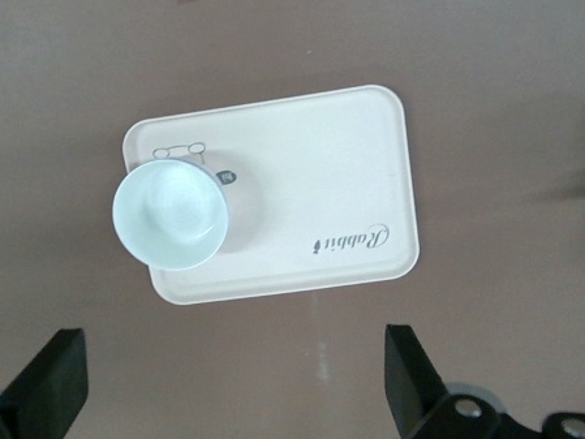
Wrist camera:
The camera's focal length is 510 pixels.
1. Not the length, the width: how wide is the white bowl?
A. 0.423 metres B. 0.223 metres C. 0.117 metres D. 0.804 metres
C
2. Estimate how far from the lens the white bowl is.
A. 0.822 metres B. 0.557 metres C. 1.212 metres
B
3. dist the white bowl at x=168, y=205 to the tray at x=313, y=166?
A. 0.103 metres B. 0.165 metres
B
